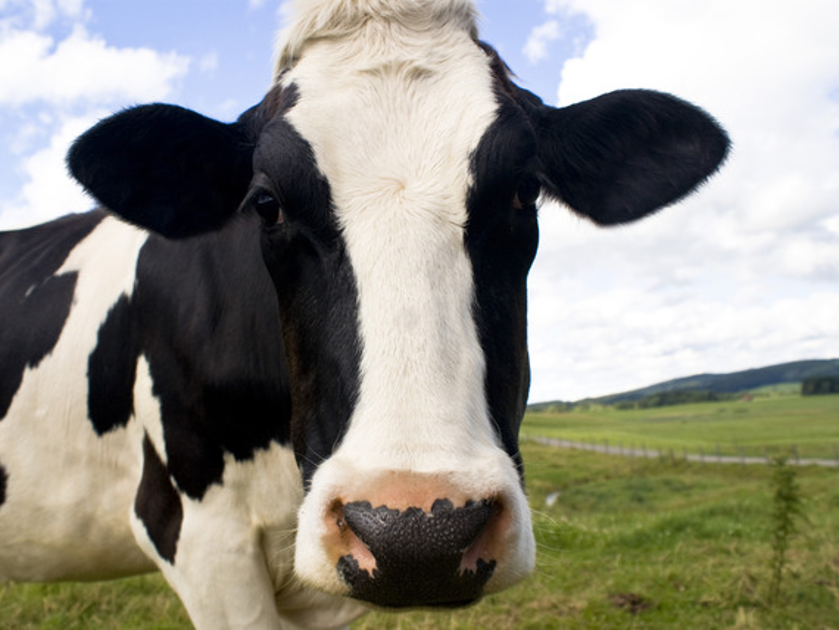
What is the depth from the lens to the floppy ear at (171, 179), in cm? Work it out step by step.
Edge pixels: (67, 166), (252, 166)
Actual span across the view ≈ 17.9 cm
Span in pixels = 252 − 67 = 185 px
Focal length ≈ 790 px
Distance = focal length × actual span ÷ span in pixels = 790 × 17.9 ÷ 185 = 76.4 cm
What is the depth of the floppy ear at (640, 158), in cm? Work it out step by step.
Edge pixels: (535, 158), (727, 157)
Actual span across the view ≈ 18.6 cm
Span in pixels = √((727 − 535)² + (158 − 157)²) = 192 px
Distance = focal length × actual span ÷ span in pixels = 790 × 18.6 ÷ 192 = 76.5 cm
